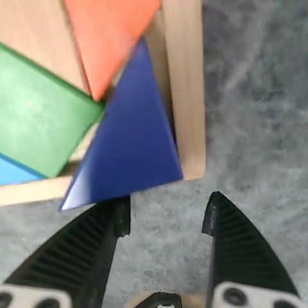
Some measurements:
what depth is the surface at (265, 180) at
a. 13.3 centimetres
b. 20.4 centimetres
a

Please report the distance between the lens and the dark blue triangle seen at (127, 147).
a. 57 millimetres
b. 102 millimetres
b

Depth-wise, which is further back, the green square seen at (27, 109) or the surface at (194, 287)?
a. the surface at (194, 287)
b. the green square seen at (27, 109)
a

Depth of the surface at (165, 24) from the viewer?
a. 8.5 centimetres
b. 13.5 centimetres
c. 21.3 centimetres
a

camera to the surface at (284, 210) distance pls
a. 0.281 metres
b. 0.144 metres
b

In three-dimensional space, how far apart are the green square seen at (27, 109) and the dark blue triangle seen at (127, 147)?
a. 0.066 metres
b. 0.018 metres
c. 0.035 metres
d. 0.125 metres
c

